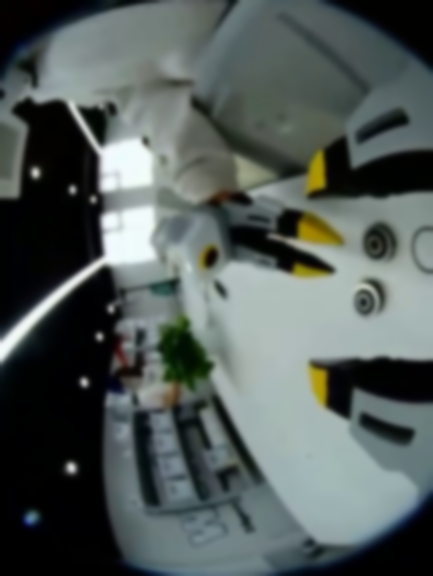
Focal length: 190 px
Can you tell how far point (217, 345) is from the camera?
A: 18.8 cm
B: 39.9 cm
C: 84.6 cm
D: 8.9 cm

C

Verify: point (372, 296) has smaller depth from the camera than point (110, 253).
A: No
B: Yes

B

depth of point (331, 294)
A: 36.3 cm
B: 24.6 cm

B

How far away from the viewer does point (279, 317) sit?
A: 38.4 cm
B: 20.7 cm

A

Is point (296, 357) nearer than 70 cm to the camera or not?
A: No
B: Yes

B

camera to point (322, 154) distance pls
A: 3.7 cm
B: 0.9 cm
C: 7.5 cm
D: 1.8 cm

C

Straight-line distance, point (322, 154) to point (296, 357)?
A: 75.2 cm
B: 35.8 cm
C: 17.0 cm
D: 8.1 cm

B

